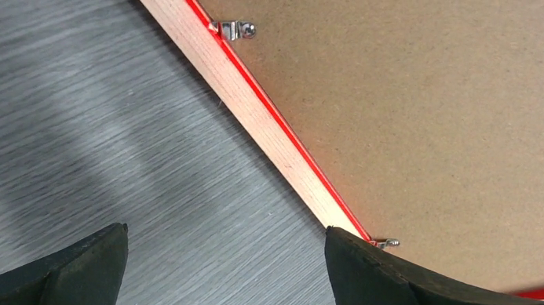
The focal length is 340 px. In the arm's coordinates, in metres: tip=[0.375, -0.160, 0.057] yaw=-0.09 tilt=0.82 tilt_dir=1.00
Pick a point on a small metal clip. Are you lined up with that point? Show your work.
Small metal clip: at (234, 30)
Where the gripper would land if it went straight down: (193, 212)
Offset right in the picture ≈ 0.014 m
Offset up in the picture ≈ 0.090 m
Picture right, in the arm's axes = (cos(yaw), sin(yaw)) = (cos(-0.09), sin(-0.09)) = (0.996, -0.090)
Picture up, in the arm's axes = (-sin(yaw), cos(yaw)) = (0.090, 0.996)
Move = offset right × picture right + offset up × picture up = 0.014 × (0.996, -0.090) + 0.090 × (0.090, 0.996) = (0.022, 0.088) m
New position = tip + move = (0.375, -0.160) + (0.022, 0.088) = (0.397, -0.072) m
Length of the move = √(0.022² + 0.088²) = 0.091 m
Lined up (within 0.02 m)? 0.091 ≥ 0.02, so no
